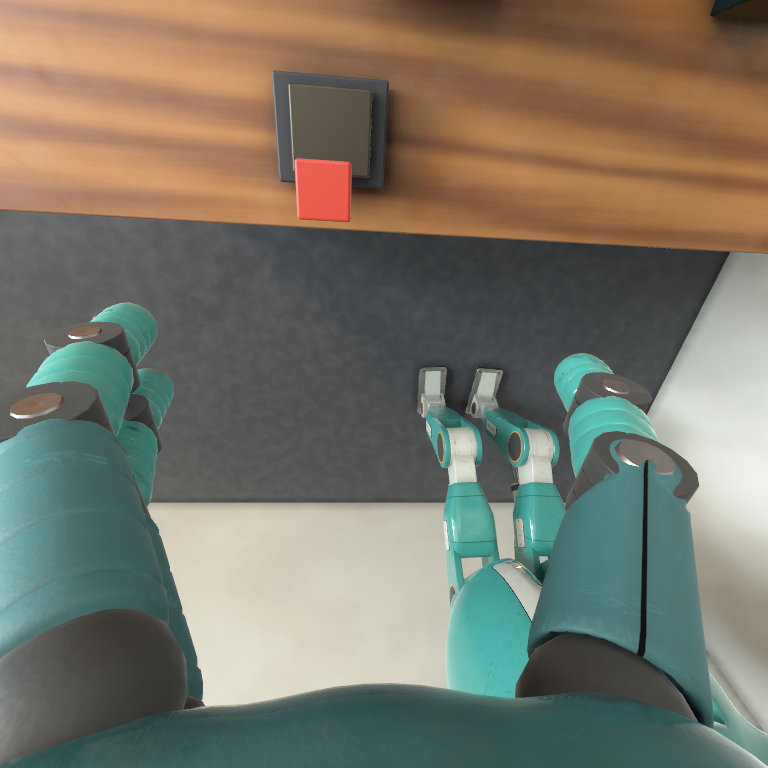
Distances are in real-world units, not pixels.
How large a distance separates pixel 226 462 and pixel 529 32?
5.096 feet

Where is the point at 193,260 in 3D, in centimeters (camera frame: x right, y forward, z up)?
(-56.7, 110.5, 36.8)

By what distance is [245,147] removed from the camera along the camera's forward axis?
30.5 cm

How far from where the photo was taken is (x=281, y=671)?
3.617 feet

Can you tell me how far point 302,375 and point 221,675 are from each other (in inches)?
36.71

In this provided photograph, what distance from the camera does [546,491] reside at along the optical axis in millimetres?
912

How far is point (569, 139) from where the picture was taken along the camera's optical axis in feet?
1.031

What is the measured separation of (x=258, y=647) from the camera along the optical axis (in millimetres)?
1153

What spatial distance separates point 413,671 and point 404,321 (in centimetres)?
108.5

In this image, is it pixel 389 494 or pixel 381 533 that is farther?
pixel 389 494

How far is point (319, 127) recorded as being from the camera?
27.6 cm

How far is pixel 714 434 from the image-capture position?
121.6 cm

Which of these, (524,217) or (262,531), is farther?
(262,531)

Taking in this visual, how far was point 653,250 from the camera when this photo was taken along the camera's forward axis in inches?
45.80

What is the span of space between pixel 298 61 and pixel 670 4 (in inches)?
10.97

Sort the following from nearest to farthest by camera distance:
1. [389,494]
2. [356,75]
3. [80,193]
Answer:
[356,75], [80,193], [389,494]

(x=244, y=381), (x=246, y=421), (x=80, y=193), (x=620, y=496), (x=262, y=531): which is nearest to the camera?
(x=620, y=496)

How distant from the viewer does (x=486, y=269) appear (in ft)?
3.824

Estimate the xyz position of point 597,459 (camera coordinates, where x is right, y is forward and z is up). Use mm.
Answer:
(46, 79, -16)

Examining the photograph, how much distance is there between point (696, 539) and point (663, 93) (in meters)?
1.496

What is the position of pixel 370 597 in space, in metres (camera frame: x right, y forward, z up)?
(-0.048, 1.307, -0.752)

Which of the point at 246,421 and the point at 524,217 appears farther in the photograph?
the point at 246,421

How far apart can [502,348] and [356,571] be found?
98.0cm
